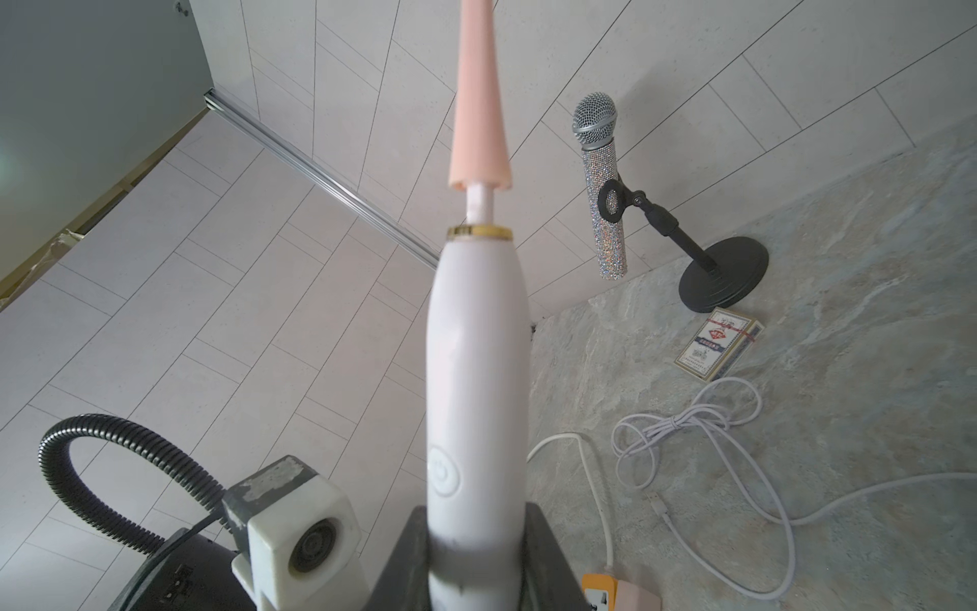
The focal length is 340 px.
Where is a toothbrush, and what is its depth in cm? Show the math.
Location: (480, 302)
Edge pixels: (429, 305), (527, 305)
Size in the image = 527 - 429 = 98 px
Real size ≈ 2.1 cm
Depth = focal length · real size / size in the image = 340 · 2.1 / 98 = 7.3 cm
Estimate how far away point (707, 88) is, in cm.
41.2
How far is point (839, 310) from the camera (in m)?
0.351
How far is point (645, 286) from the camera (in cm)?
63.0
